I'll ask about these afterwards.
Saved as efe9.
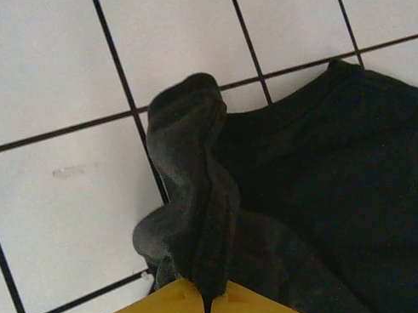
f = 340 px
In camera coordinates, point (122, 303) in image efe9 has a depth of 20.0 cm.
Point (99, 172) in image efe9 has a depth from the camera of 20.7 cm.
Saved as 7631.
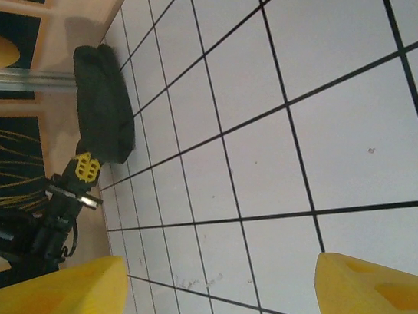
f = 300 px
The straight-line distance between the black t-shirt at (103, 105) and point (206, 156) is 27.4 cm.
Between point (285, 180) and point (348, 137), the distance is 7.4 cm.
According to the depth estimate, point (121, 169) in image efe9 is 21.2 cm from the camera.
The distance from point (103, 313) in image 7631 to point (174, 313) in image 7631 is 47.9 cm.
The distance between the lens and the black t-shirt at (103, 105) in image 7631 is 55.6 cm.
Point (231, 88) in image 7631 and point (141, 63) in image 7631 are 22.9 cm apart.
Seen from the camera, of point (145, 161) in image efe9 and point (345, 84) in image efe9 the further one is point (345, 84) in image efe9.
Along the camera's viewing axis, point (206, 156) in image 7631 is 38.3 cm out.
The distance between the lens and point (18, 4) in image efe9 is 20.4 cm.
